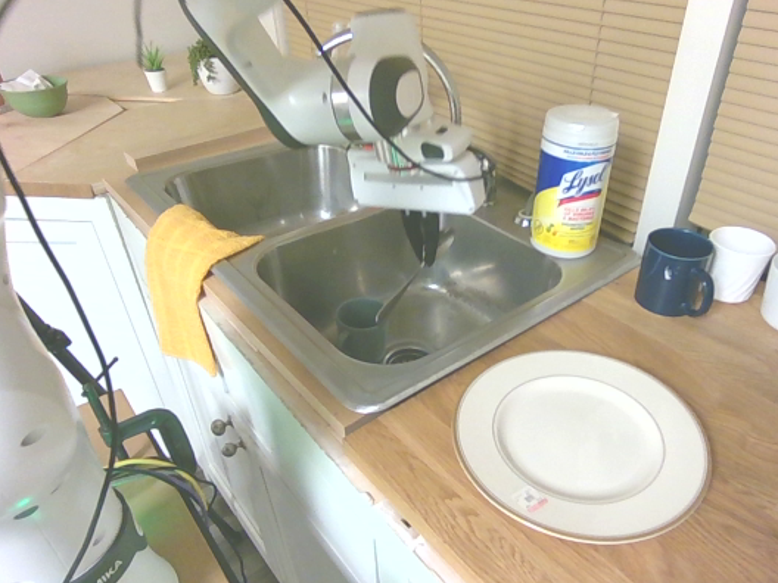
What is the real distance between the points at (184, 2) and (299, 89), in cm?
15.0
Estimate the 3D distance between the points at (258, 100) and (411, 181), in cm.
22.6
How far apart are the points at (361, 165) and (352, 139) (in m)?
0.15
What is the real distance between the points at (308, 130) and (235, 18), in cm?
17.1
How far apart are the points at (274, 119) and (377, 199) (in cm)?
20.6
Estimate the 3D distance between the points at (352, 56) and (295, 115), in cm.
9.0
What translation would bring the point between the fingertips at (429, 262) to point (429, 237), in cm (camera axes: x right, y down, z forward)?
0.0, -3.2, -4.3
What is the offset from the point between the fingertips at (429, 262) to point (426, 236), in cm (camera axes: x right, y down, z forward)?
-0.4, -3.4, -4.2
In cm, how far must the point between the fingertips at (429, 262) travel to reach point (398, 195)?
12.0
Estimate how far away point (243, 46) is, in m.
0.57
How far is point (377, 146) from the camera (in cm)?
75.0
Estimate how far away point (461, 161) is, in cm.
73.9
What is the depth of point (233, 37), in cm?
54.7
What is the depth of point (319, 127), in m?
0.65
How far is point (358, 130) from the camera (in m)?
0.64
